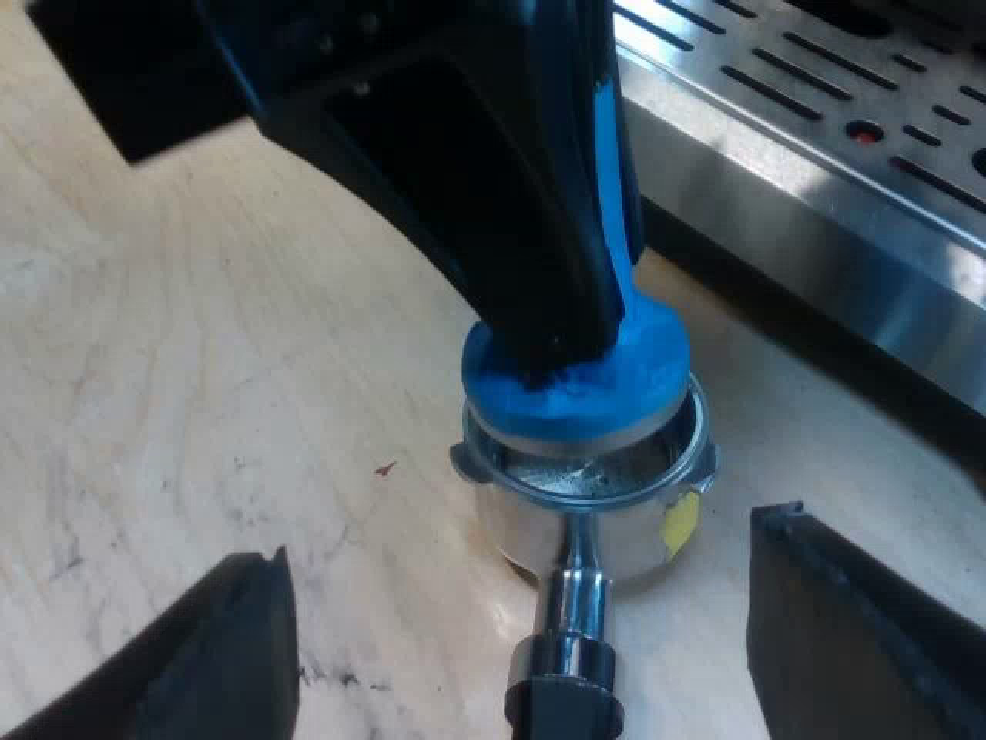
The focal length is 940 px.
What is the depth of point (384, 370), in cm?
28.7
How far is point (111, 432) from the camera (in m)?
0.270
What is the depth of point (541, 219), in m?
0.164
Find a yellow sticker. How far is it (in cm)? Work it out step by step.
Pixel: (680, 524)
Endpoints: (664, 540), (699, 498)
Size in pixels = √((699 − 664)² + (540 − 498)²) = 55 px
Real size ≈ 1.3 cm
Distance from the camera = focal length × real size / size in pixels = 940 × 1.3 / 55 = 22.2 cm
